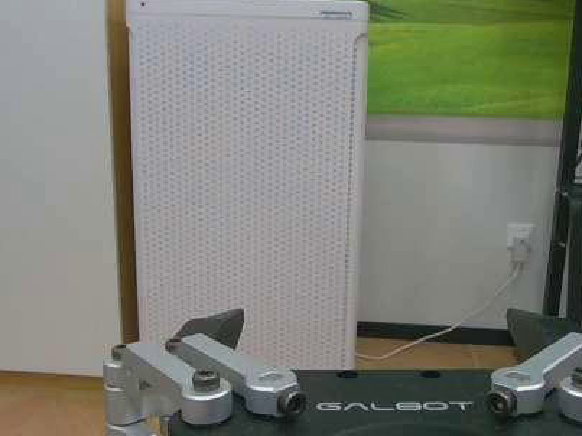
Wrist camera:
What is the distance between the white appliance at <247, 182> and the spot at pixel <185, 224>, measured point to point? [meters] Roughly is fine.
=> 0.19
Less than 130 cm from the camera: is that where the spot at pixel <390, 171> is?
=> No
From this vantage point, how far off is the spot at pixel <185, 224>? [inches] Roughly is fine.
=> 56
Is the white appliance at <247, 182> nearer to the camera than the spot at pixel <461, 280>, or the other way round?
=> white appliance at <247, 182>
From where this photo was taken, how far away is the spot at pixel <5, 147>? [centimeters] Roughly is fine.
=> 146
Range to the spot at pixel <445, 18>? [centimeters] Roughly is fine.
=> 167
